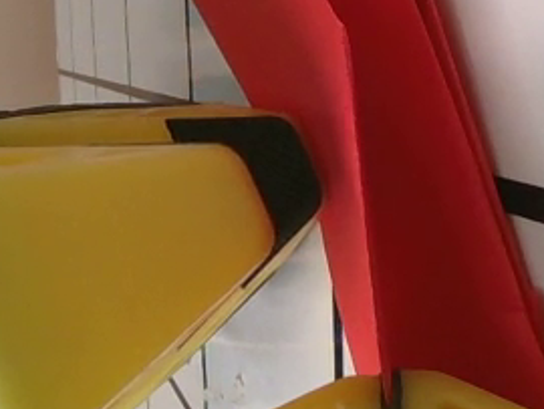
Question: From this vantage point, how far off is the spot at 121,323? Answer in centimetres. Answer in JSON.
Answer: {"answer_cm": 9.3}

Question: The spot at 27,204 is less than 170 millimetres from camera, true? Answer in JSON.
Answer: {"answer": true}

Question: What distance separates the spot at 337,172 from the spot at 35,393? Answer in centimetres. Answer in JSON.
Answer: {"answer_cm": 5.0}

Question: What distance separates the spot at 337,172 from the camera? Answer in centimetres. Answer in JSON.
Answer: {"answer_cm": 11.7}

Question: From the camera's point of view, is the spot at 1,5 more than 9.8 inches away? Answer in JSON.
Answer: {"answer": true}

